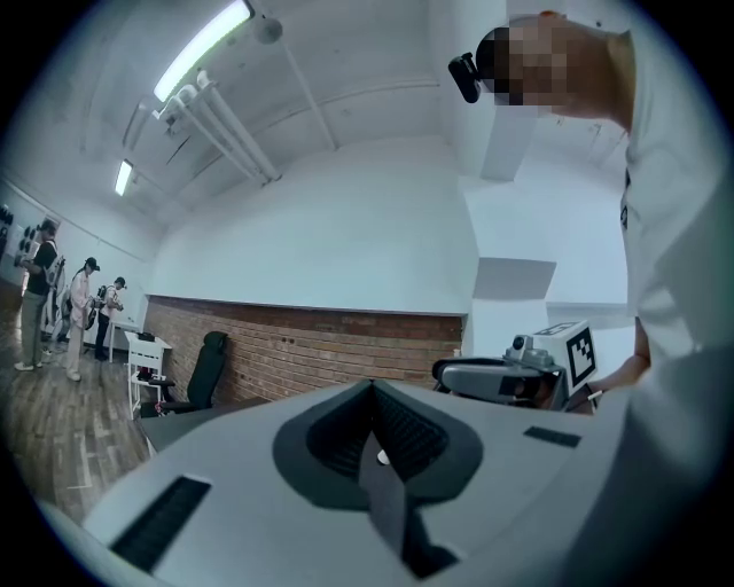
Does the camera see the spot at 260,154 at a greater distance than the spot at 400,404?
yes
As seen in the photo, which lies farther from the camera: the spot at 375,341 or the spot at 359,178?
the spot at 359,178
distance from camera to the spot at 499,247?
about 24.8 inches
Compared to the spot at 404,258, how much farther from the lens is the spot at 434,138?
about 11.4 inches
